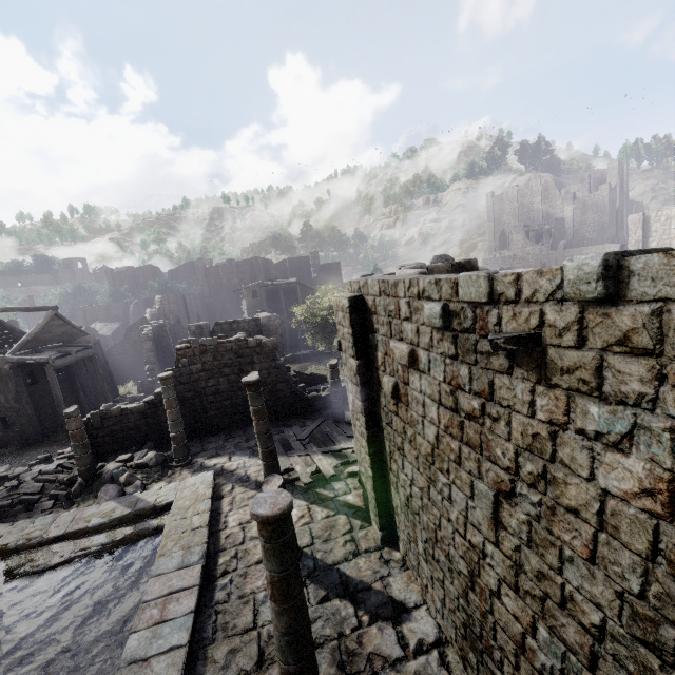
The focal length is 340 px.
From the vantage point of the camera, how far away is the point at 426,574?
274 inches

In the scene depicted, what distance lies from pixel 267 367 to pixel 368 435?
403 inches

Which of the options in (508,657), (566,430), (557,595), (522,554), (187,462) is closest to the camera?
(566,430)

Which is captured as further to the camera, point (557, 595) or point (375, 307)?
point (375, 307)

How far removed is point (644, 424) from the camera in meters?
2.57

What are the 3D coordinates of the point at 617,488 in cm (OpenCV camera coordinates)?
(236, 128, 285)

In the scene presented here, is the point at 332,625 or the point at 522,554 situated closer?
the point at 522,554

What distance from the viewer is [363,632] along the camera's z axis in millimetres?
6766

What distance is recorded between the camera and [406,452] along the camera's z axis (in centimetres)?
686

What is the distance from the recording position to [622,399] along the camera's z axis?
8.86ft

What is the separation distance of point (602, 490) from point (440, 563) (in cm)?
431

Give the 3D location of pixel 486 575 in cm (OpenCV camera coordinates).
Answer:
(216, 344, 488)

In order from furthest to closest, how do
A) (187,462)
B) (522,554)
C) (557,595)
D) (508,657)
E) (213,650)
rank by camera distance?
1. (187,462)
2. (213,650)
3. (508,657)
4. (522,554)
5. (557,595)

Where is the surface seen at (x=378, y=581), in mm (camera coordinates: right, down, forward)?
(941, 5660, 7824)

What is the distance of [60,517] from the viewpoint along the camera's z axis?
37.3 feet

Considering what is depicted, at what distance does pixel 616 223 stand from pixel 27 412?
80.2 metres

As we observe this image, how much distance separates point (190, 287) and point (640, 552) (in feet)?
250

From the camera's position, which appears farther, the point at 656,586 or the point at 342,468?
the point at 342,468

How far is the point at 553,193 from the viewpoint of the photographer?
60.6 m

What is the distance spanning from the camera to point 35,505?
1245 centimetres

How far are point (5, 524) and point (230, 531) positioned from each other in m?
7.90

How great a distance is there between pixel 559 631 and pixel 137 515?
39.2 feet

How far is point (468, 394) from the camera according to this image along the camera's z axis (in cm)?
464
